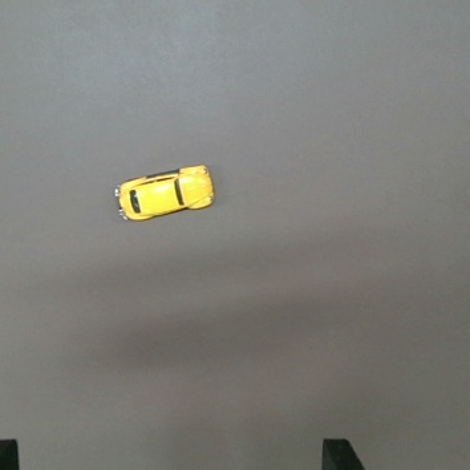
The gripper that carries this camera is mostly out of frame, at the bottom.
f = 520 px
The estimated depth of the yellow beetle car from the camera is fifty-six centimetres.
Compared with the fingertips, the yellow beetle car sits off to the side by three centimetres left.
